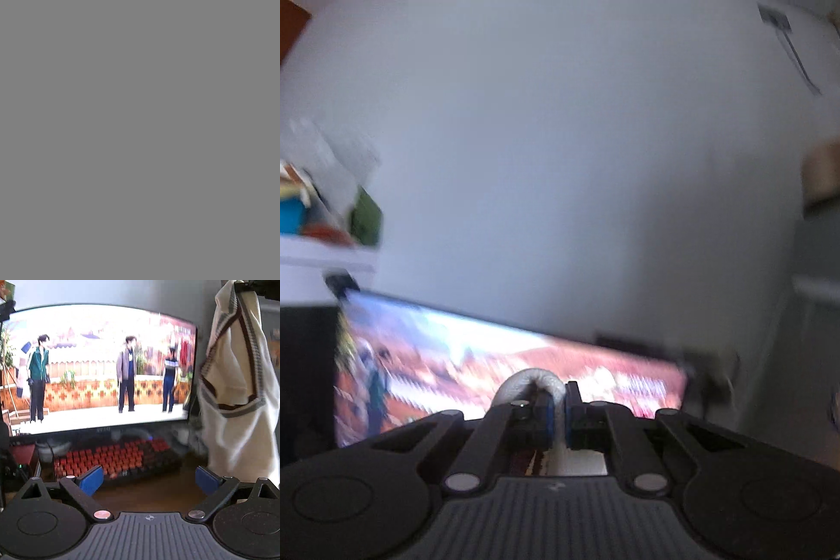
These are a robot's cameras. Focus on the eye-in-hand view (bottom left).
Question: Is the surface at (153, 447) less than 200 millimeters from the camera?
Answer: nope

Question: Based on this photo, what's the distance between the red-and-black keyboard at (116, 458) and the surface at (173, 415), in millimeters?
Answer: I get 242 millimeters.

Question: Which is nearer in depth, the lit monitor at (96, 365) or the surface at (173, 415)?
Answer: The lit monitor at (96, 365), I think.

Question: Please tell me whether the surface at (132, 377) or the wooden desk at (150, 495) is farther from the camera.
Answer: The surface at (132, 377) is further away.

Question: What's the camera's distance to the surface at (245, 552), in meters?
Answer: It's roughly 0.030 meters from the lens.

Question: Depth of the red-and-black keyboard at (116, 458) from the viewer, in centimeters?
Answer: That's 41.3 centimeters.

